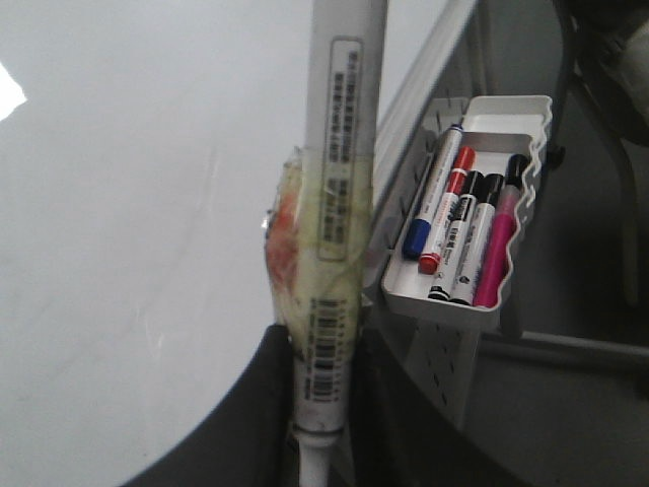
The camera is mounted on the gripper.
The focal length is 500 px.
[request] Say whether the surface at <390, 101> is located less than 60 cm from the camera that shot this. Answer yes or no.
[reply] yes
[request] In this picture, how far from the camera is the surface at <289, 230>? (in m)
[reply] 0.093
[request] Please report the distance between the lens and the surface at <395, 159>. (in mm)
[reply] 252
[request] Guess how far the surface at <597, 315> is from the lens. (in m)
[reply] 0.999
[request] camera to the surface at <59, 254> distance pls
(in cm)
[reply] 15.9
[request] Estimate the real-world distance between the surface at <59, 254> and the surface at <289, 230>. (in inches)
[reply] 4.0
